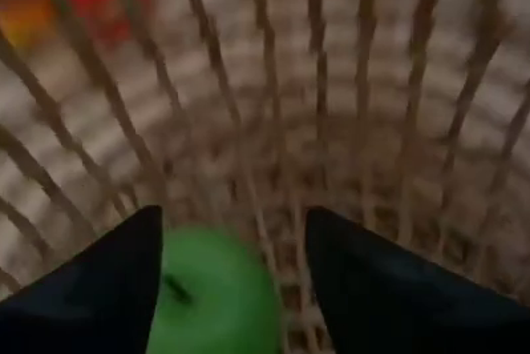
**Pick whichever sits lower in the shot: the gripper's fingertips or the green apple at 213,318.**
the green apple at 213,318

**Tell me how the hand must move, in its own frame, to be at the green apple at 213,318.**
0.2 inches left, then 2.8 inches down, then 1.9 inches forward

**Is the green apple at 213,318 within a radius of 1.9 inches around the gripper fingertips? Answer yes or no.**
no

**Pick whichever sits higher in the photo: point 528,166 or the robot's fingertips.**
point 528,166

